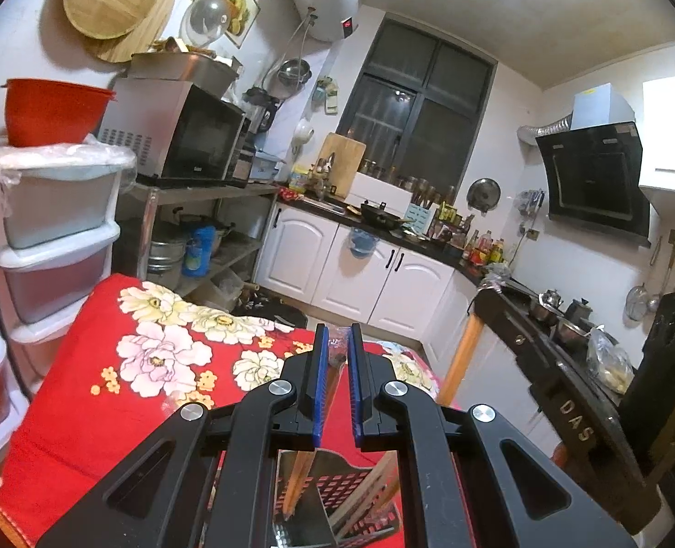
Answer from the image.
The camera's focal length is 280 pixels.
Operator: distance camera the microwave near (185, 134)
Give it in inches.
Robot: The camera is 23 inches from the microwave near (185, 134).
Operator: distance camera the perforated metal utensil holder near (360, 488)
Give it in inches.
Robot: The camera is 9 inches from the perforated metal utensil holder near (360, 488).
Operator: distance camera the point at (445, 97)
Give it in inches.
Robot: The camera is 80 inches from the point at (445, 97).
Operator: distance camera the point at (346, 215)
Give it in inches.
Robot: The camera is 70 inches from the point at (346, 215).
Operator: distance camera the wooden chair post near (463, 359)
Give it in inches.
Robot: The camera is 6 inches from the wooden chair post near (463, 359).
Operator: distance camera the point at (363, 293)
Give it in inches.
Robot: The camera is 73 inches from the point at (363, 293).
